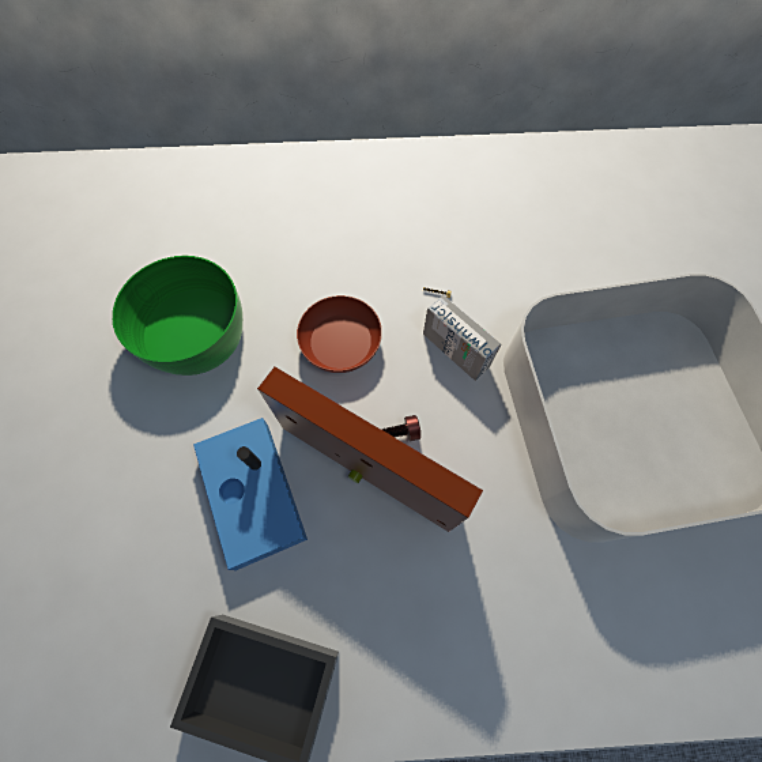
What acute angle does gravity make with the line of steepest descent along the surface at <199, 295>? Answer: about 87 degrees
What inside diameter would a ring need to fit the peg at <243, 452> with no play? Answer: about 0.4 in
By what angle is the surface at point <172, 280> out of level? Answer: about 79 degrees
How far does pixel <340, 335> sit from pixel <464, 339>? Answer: about 5.0 in
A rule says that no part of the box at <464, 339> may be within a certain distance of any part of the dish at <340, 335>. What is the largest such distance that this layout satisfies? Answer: about 1.7 in
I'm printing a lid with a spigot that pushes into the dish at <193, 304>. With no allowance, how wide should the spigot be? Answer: about 4.3 in
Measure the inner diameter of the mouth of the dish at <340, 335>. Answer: about 3.1 in
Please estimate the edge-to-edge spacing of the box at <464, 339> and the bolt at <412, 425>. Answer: about 2.8 in
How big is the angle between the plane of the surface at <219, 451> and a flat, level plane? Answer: about 0 degrees
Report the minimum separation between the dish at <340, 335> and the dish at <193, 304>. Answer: about 2.1 in
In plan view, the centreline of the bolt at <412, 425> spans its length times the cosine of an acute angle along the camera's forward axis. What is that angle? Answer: about 78 degrees
